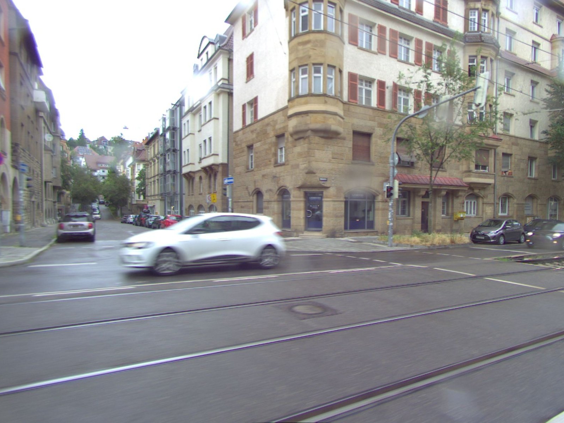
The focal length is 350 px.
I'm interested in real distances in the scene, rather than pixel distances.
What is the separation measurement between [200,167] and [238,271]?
2976 cm

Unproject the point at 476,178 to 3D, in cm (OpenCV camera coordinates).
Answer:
(1447, -239, 2541)

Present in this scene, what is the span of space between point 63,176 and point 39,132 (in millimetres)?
26980

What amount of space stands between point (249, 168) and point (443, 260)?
17.5m

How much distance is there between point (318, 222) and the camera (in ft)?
66.6

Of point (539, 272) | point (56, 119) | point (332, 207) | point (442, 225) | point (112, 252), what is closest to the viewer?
point (539, 272)

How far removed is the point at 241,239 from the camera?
8.88m

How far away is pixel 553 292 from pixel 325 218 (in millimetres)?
13578

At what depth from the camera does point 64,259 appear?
31.3ft

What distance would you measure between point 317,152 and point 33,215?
30.7 m

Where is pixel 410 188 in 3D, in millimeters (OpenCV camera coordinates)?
(8571, -1505, 22928)

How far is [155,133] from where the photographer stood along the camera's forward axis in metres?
59.6

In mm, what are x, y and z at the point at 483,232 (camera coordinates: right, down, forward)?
(11832, 1185, 20035)

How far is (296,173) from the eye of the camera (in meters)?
19.8

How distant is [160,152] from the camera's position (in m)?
51.2

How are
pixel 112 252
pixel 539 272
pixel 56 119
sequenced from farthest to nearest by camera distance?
pixel 56 119 > pixel 112 252 > pixel 539 272

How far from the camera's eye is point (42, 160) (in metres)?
43.2

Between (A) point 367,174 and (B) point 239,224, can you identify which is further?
(A) point 367,174

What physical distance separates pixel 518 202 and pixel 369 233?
17.5m

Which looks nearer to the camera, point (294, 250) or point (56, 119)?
point (294, 250)

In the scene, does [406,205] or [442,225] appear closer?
[406,205]

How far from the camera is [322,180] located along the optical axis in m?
19.4

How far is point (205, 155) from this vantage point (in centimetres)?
3369
